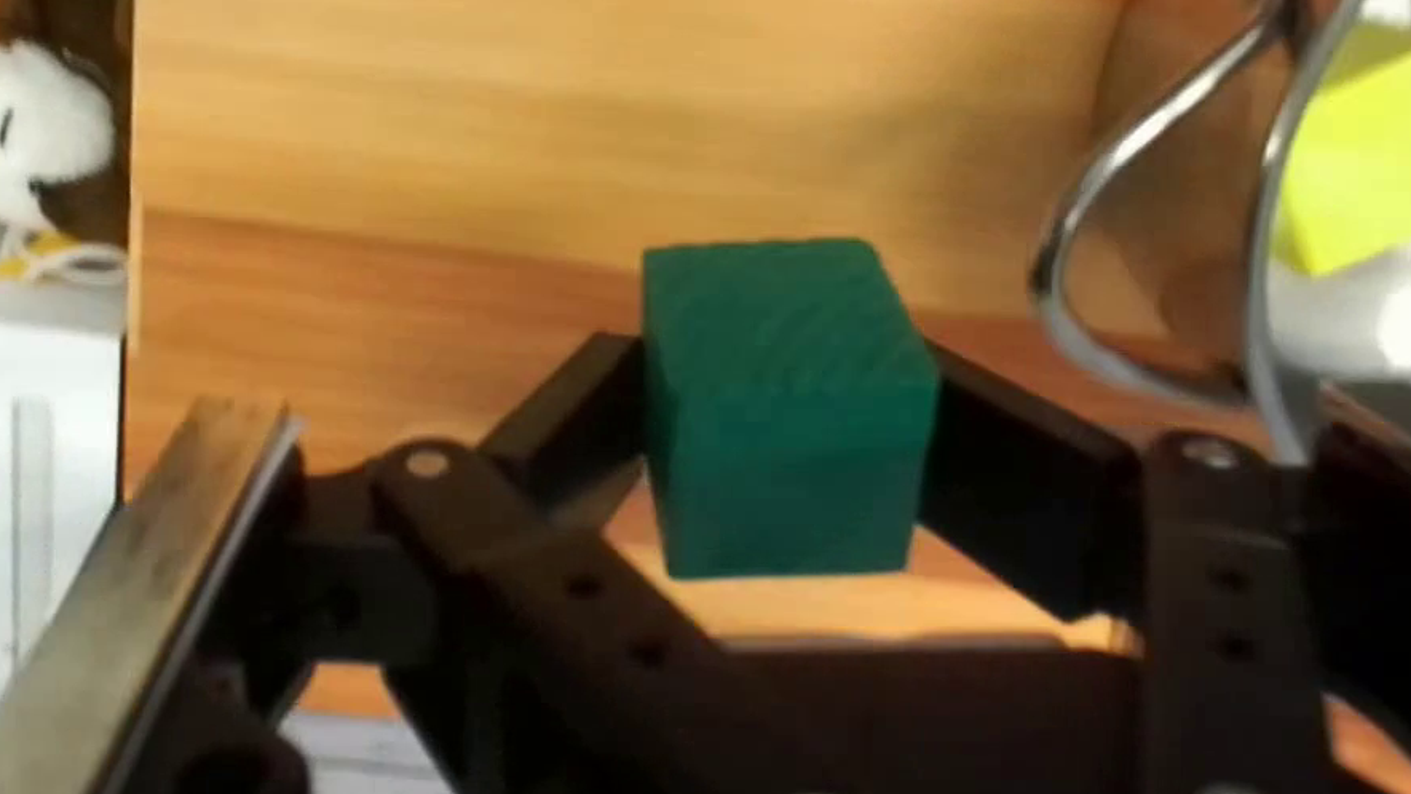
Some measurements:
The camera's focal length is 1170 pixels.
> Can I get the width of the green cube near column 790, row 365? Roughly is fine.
3 cm
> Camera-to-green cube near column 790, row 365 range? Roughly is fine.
13 cm
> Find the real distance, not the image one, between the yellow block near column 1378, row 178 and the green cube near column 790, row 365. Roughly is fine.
12 cm
